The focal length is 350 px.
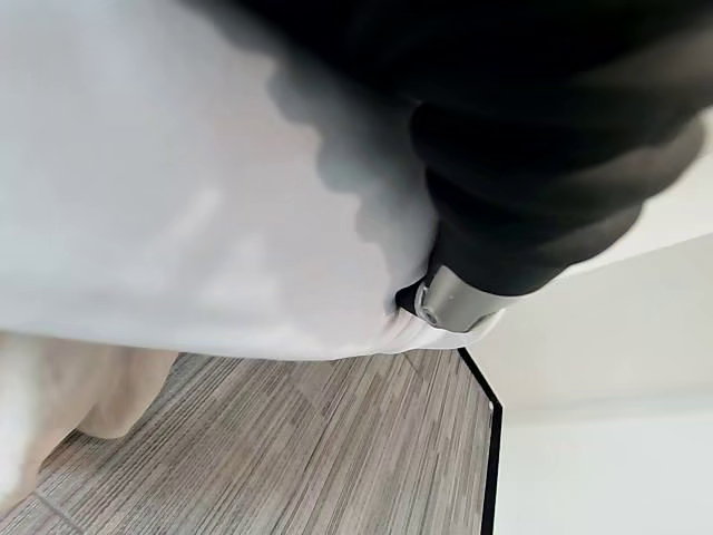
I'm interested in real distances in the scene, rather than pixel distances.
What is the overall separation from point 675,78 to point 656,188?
0.033 meters

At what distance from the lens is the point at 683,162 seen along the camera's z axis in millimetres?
89

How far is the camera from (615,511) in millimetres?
1085

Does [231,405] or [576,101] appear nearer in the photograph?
[576,101]

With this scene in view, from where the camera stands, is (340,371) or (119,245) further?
(340,371)

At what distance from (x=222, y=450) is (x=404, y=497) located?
0.596 meters

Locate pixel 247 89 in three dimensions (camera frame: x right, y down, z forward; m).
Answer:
(-0.031, -0.054, 0.094)

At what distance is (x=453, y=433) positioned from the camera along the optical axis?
4.235ft

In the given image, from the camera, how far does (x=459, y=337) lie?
0.155 m

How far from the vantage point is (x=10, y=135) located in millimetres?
76

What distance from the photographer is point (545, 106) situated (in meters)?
0.075

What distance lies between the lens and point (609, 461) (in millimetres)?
1207

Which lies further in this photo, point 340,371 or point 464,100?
point 340,371

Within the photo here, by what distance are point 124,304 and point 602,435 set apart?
162.7cm

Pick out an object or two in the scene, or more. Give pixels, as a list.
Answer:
- white cloth (189, 201)

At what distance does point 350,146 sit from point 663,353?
1551mm

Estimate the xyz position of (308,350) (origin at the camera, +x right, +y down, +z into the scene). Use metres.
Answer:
(-0.022, 0.025, 0.135)

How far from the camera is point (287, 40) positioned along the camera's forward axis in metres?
0.093
